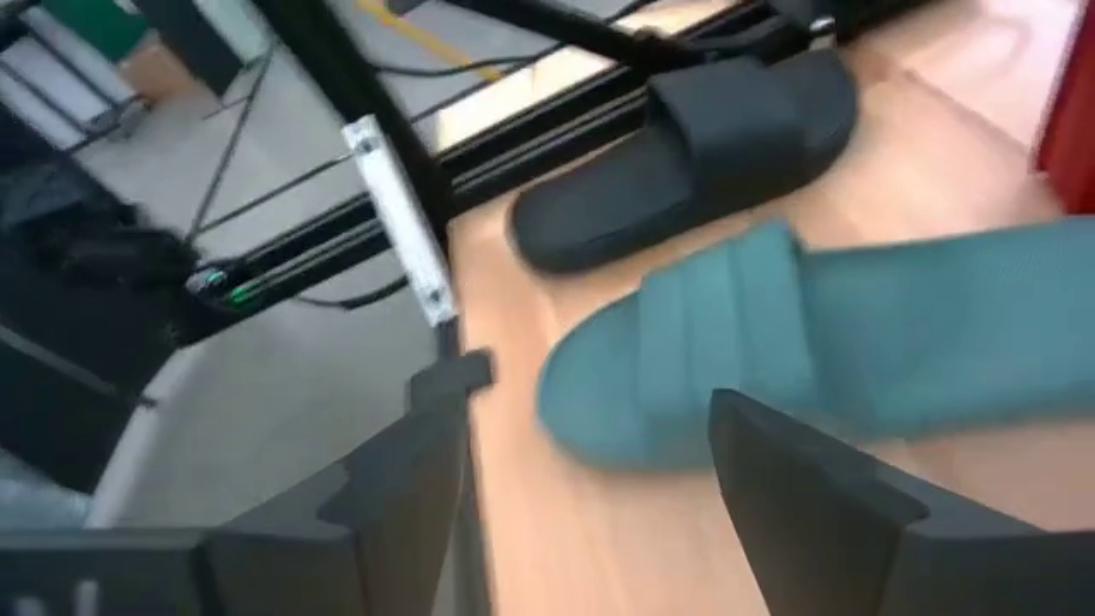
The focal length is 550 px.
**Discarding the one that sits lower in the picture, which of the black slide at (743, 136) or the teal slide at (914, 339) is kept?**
the black slide

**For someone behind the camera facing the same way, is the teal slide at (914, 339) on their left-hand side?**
no

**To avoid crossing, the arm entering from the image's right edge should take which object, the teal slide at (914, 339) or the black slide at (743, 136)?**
the teal slide

